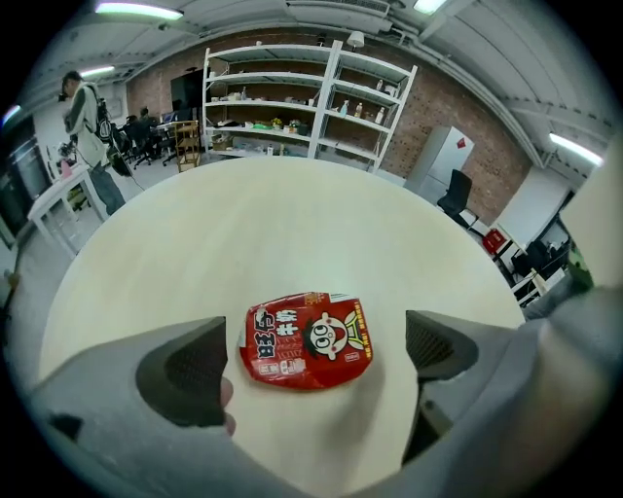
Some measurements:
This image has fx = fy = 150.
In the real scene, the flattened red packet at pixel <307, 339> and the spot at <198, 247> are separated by 15.6 centimeters, point to point.
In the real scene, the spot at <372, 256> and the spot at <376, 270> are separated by 2.5 centimeters, point to point.
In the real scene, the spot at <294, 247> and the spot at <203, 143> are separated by 392.8 centimeters, point to point.
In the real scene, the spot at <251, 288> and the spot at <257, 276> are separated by 1.4 centimeters, point to point.
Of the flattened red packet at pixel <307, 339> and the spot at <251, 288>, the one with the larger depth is the spot at <251, 288>.
